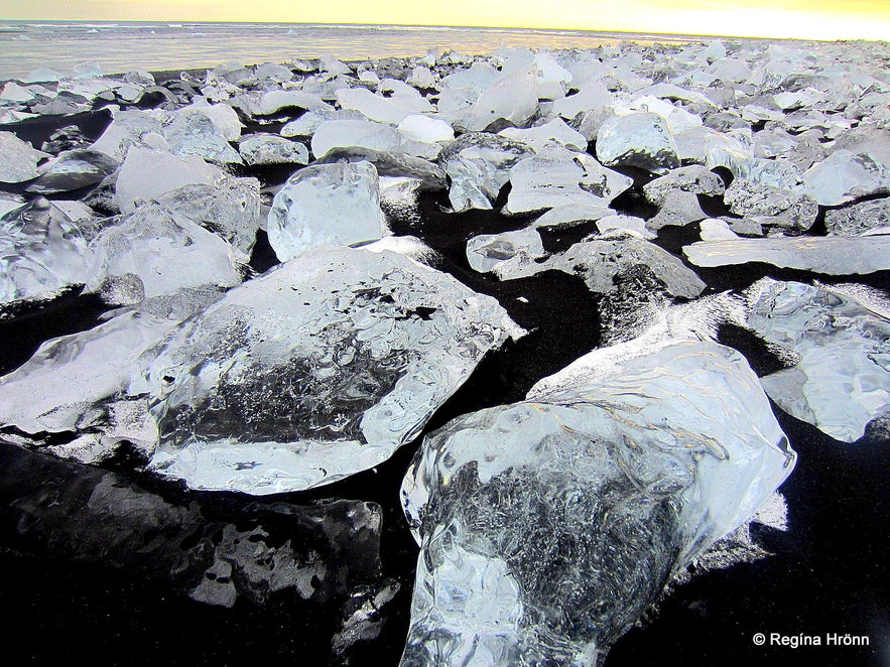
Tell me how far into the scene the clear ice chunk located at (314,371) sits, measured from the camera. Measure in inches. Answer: 39.0 in
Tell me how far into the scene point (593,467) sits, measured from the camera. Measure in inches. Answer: 30.0 in
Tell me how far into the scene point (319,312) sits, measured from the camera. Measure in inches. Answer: 42.3 in
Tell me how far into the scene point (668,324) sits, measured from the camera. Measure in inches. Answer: 49.3 in
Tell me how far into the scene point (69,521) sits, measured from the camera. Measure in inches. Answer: 33.1 in
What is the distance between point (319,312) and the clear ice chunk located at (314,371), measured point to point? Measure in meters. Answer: 0.137 m
